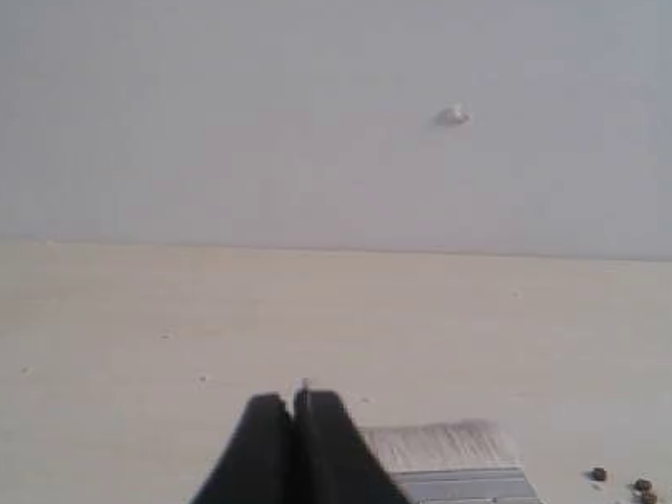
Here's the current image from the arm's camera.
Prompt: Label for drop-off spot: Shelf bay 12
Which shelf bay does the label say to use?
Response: Bay 12

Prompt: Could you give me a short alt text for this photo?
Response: Dark gripper over a pale, nearly empty surface

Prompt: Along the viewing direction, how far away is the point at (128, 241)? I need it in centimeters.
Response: 69.3 cm.

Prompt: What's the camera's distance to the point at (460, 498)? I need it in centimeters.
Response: 43.8 cm.

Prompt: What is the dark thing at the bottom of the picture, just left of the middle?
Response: It looks like the closed dark jaws of the gripper.

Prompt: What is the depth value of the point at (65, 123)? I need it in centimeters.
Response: 63.8 cm.

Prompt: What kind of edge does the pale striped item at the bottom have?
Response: A fringed, thread-like edge

